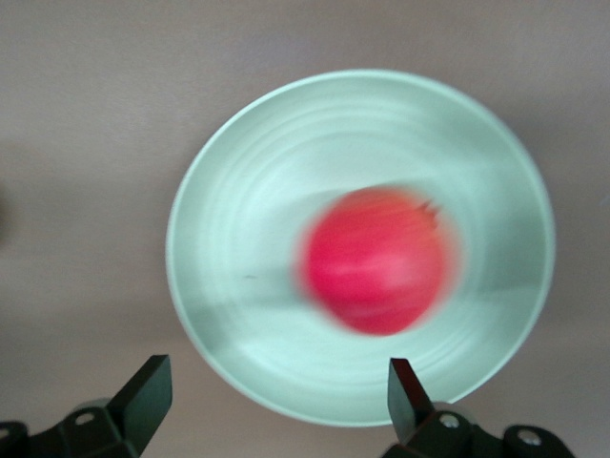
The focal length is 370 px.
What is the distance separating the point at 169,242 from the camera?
0.763ft

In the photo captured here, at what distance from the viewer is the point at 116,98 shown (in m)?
0.233

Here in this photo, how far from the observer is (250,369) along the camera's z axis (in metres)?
0.260

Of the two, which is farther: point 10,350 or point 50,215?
point 10,350

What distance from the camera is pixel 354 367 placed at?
267 mm

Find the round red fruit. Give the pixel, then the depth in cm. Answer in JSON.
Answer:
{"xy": [374, 260], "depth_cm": 22.4}

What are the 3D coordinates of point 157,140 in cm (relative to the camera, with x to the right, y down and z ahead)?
(-9.7, -5.8, 23.8)

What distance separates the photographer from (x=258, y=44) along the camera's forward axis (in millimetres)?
218

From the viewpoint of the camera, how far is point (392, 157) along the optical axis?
0.745 feet

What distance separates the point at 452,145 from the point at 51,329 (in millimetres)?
320

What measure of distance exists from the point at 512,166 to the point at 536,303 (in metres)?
0.087

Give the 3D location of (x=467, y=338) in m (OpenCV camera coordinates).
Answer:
(0.109, 0.073, 0.250)

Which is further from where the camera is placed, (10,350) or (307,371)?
(10,350)

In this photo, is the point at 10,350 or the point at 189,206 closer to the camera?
the point at 189,206

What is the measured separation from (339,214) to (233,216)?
2.72 inches

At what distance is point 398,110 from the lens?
21.4cm

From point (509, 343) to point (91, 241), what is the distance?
0.294m

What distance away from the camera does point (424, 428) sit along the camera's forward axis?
0.331ft
